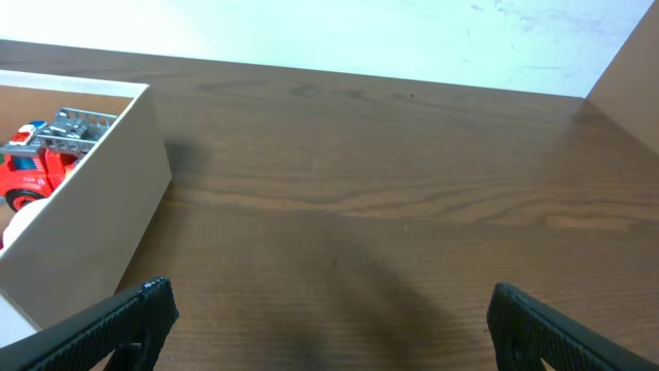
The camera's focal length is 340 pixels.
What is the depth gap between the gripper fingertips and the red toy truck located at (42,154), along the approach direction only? 6.4in
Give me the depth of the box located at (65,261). 7.4in
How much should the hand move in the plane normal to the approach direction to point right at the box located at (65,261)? left: 5.8in; down: 1.8in
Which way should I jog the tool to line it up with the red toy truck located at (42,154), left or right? left
